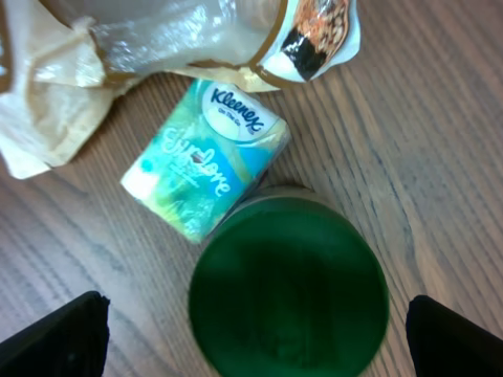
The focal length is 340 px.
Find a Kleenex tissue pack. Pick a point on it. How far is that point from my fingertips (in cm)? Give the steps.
Where the fingertips would meet: at (264, 311), depth ≈ 9.5 cm
Kleenex tissue pack: at (220, 140), depth ≈ 16.2 cm
Ahead = object depth − fingertip depth = 16.2 − 9.5 = 6.7 cm
Right of the fingertips ≈ -2.1 cm
Down from the fingertips ≈ -5.7 cm
Total distance = √(ahead² + right² + down²) = √(6.7² + (-2.1)² + (-5.7)²) = 9.0 cm
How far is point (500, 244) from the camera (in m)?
0.19
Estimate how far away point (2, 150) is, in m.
0.20
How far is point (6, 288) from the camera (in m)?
0.21
